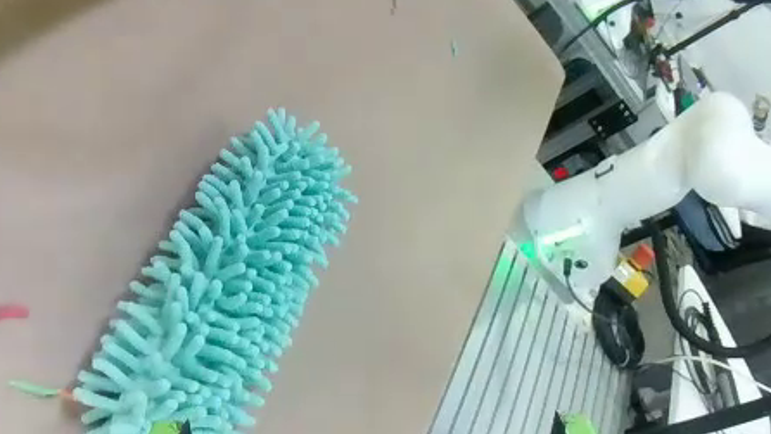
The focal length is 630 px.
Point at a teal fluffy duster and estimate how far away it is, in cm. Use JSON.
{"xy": [191, 351], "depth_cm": 37.3}
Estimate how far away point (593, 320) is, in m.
1.071
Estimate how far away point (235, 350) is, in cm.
39.1
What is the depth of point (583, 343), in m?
1.023
